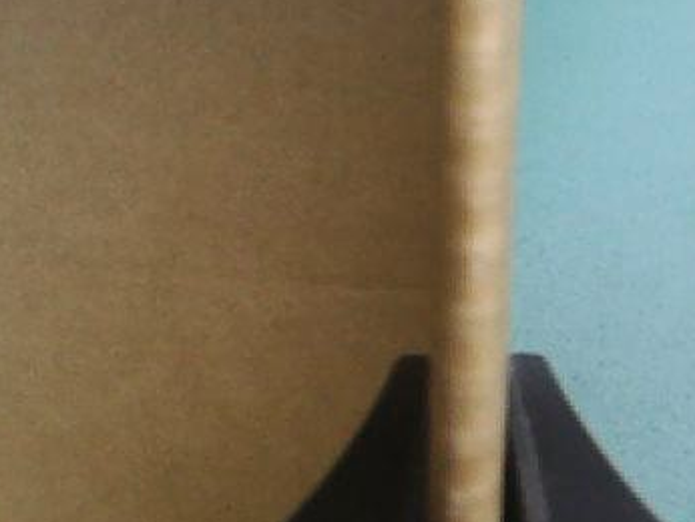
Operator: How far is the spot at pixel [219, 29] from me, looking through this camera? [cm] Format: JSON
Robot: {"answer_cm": 16.7}
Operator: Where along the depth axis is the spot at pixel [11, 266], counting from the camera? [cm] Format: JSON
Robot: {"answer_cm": 18.5}
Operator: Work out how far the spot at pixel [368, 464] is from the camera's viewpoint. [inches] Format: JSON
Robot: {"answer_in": 3.7}
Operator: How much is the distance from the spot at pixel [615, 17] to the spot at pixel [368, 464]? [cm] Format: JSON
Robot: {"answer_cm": 43.7}
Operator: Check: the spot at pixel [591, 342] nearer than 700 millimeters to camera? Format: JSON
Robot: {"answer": true}
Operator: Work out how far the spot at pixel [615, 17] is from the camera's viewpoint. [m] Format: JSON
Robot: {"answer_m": 0.485}
